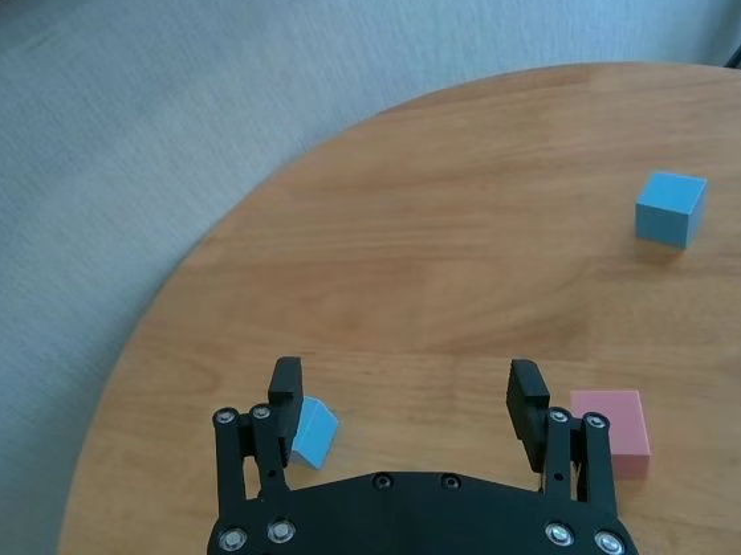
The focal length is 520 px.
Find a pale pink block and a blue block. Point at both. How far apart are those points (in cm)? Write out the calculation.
Pale pink block: pixel (619, 405), depth ≈ 23.7 cm
Blue block: pixel (672, 200), depth ≈ 30.2 cm
Difference in the image plane ≈ 11.7 cm
Depth difference = 30.2 − 23.7 = 6.5 cm
Distance = √(difference in the image plane² + depth difference²) = √(11.7² + 6.5²) = 13.4 cm
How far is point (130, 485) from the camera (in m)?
0.335
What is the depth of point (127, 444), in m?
0.359
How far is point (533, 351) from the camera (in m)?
0.302
